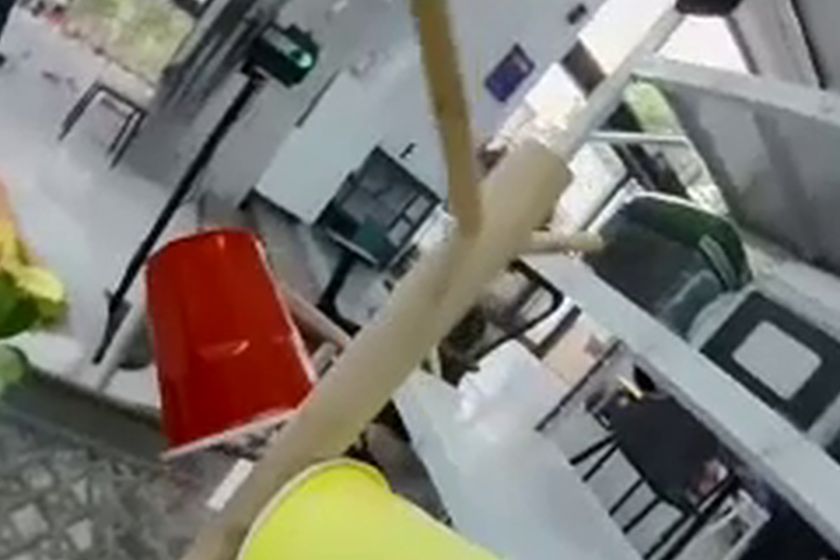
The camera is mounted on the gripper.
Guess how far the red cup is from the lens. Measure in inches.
7.0 in
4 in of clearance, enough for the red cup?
yep
